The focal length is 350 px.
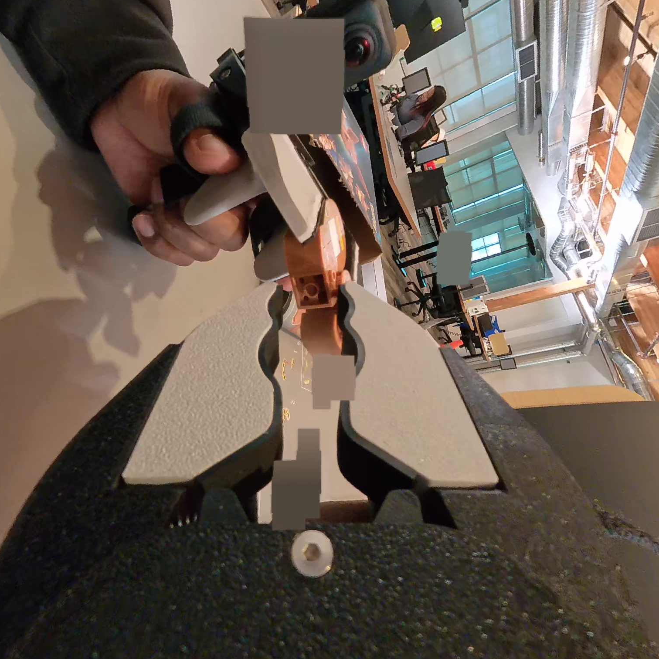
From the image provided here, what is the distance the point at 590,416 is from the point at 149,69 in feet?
2.256

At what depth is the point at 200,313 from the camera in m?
0.279

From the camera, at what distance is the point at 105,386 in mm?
198

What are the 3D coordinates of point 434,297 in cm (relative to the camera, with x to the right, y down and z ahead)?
(142.7, -46.4, 491.3)

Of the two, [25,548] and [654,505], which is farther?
[654,505]

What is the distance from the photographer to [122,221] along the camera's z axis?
0.232 meters

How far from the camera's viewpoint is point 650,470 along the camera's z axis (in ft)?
1.716

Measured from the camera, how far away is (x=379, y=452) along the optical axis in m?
0.070

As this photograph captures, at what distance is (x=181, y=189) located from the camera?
0.584 feet

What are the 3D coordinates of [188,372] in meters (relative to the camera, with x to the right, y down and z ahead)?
(-0.034, 0.010, 0.084)

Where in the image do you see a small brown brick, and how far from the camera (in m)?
(311, 294), 0.145 m

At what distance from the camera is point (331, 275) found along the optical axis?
0.141 metres

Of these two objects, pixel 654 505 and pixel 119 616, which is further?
pixel 654 505

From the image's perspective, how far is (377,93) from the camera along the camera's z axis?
266.7cm

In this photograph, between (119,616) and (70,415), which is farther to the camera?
(70,415)

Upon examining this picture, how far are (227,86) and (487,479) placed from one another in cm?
17.8

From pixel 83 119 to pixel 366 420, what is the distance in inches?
9.98

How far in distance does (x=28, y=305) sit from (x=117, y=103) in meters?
0.129
